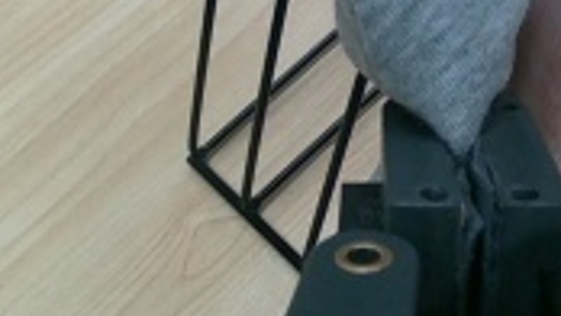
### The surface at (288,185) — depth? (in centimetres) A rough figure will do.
26 cm

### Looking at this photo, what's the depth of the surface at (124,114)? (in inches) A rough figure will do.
11 in

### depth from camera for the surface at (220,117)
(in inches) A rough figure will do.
11 in

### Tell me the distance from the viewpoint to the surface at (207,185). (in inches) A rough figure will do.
10 in

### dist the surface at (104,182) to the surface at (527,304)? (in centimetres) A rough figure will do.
22 cm

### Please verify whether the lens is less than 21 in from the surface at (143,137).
yes

